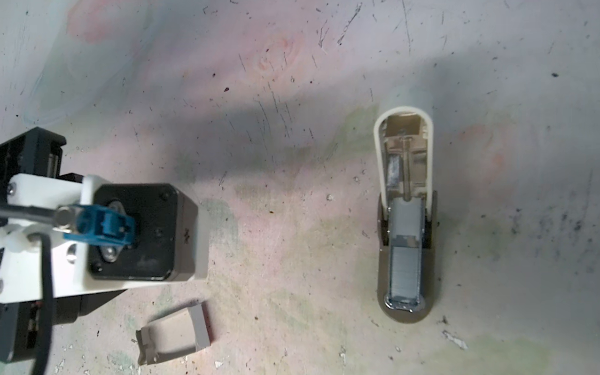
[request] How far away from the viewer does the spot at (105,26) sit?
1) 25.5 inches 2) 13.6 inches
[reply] 2) 13.6 inches
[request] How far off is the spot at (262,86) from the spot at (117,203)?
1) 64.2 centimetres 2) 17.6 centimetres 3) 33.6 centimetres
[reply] 2) 17.6 centimetres
